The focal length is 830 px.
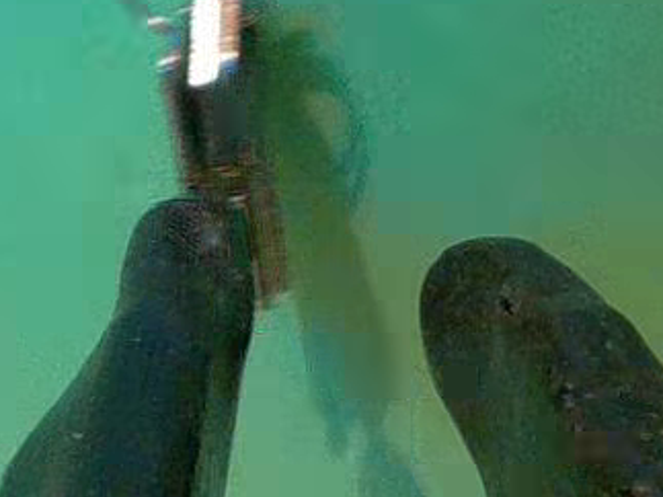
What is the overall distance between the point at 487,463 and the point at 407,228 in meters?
0.042

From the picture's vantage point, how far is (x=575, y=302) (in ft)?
0.280

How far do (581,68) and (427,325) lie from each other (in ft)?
0.129

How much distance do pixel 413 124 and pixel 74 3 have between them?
0.051m

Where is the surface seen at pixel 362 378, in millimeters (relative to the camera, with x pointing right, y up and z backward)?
(5, -23, -149)

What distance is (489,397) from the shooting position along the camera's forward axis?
9.1 cm

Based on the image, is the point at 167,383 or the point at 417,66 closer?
the point at 167,383

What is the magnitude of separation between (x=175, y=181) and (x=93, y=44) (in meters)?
0.025

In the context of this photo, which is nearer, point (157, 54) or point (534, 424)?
point (534, 424)

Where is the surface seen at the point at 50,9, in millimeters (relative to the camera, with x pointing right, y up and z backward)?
(-41, 35, -114)

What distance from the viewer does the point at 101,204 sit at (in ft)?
0.441

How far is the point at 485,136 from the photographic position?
11.5cm

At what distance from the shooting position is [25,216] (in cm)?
14.1

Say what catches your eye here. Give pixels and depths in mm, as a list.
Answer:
- keys [216,130]: 112 mm

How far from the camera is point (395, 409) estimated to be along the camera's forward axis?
153 millimetres

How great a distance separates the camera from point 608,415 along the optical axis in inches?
2.69

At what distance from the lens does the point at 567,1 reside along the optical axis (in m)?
0.103

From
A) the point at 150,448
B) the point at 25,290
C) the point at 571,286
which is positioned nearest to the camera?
the point at 150,448
